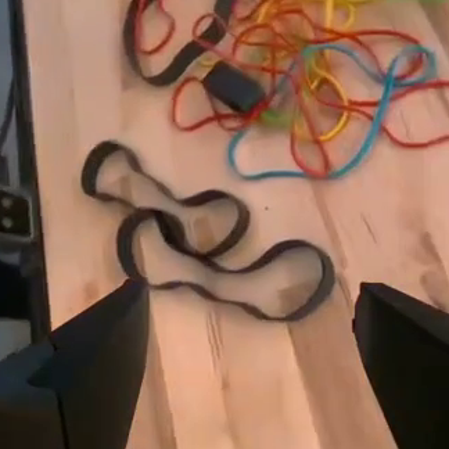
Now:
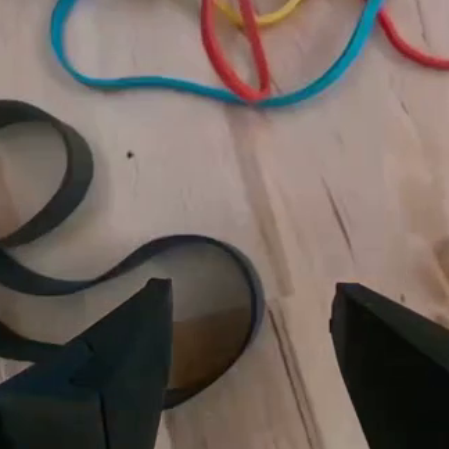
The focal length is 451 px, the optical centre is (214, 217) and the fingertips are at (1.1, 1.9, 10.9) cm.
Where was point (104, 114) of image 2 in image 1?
[253, 191]
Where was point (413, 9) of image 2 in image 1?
[400, 120]
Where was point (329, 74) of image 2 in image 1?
[357, 158]
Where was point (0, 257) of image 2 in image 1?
[208, 260]
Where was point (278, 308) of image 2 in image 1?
[342, 275]
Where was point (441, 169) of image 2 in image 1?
[420, 199]
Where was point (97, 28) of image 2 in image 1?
[249, 151]
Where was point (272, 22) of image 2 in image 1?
[329, 137]
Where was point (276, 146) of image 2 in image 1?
[334, 196]
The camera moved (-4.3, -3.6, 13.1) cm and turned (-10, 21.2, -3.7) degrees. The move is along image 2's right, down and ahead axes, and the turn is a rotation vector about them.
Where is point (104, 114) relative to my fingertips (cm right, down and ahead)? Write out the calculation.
In image 1: (253, 191)
Lens distortion: small
Without the rotation = (253, 191) rotated by (10, -21.2, 3.7) degrees = (85, 104)
Parallax in x = 85 - 104 = -19 px
Pixels from centre = 85 - 214 = -129 px
Depth = (focal length * move right - pixels from centre * move ahead) / parallax = (451 * (-4.3) - (-129) * 13.1) / (-19) = (-1939.3 - (-1689.9)) / (-19) = -249.4 / (-19) = 13.1 cm
Right of the camera = (x - centre x) * depth / focal length = (104 - 214) * 13.1 / 451 = -3.2 cm
Down from the camera = (y - centre y) * depth / focal length = (114 - 217) * 13.1 / 451 = -3.0 cm
Offset = (right, down, depth) - fingertips = (-3.2, -3.0, 13.1) - (1.1, 1.9, 10.9) = (-4.3, -4.9, 2.2) cm
Between the fingers? no
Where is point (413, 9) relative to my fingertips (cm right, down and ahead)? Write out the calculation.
In image 1: (400, 120)
Lens distortion: small
Without the rotation = (400, 120) rotated by (10, -21.2, 3.7) degrees = (236, 51)
Parallax in x = 236 - 413 = -177 px
Pixels from centre = 236 - 214 = 22 px
Depth = (focal length * move right - pixels from centre * move ahead) / parallax = (451 * (-4.3) - 22 * 13.1) / (-177) = (-1939.3 - 288.2) / (-177) = -2227.5 / (-177) = 12.6 cm
Right of the camera = (x - centre x) * depth / focal length = (413 - 214) * 12.6 / 451 = 5.6 cm
Down from the camera = (y - centre y) * depth / focal length = (9 - 217) * 12.6 / 451 = -5.8 cm
Offset = (right, down, depth) - fingertips = (5.6, -5.8, 12.6) - (1.1, 1.9, 10.9) = (4.5, -7.7, 1.7) cm
Between the fingers? no
